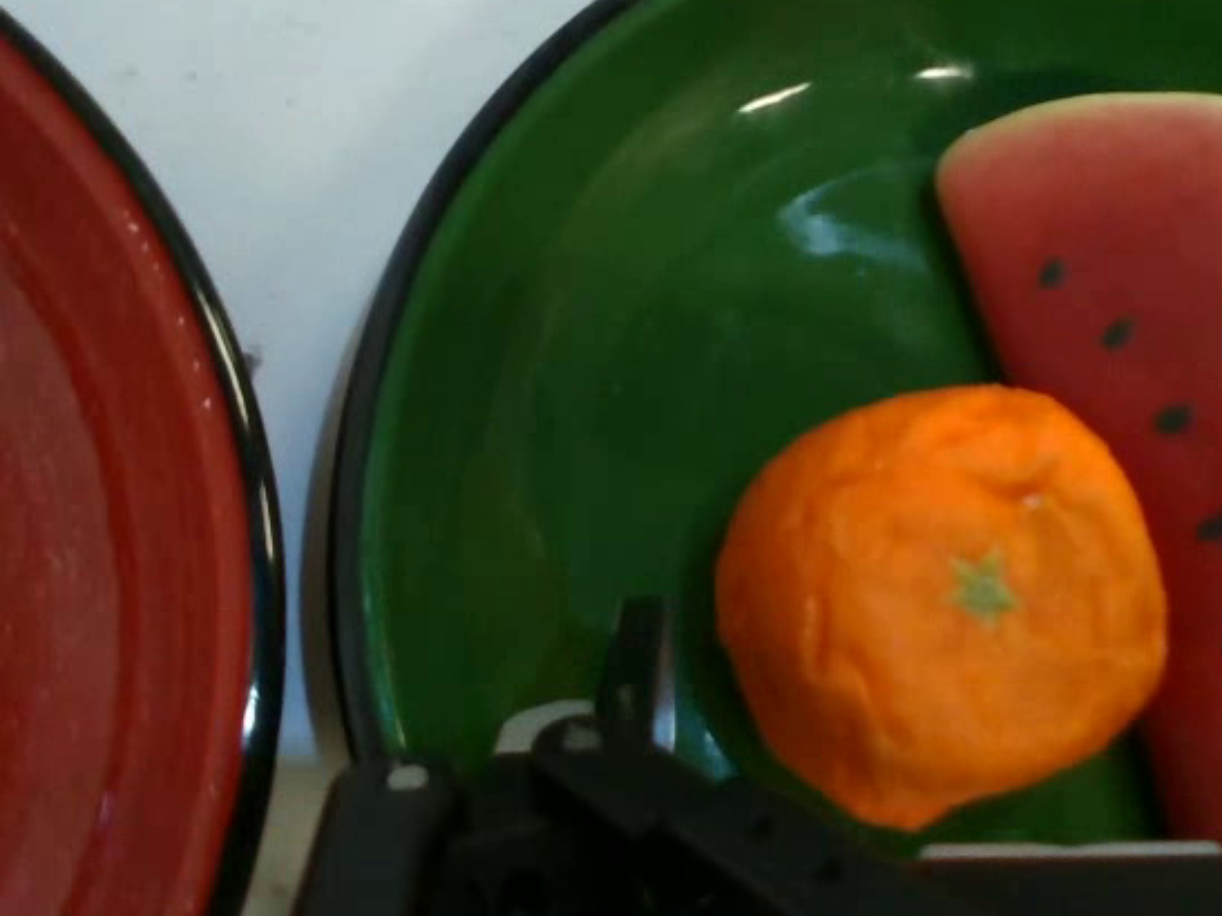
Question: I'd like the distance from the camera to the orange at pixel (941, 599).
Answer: about 0.179 m

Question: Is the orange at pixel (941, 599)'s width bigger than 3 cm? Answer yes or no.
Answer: yes

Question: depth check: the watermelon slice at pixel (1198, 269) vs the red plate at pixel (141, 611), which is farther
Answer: the watermelon slice

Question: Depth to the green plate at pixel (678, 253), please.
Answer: about 0.234 m

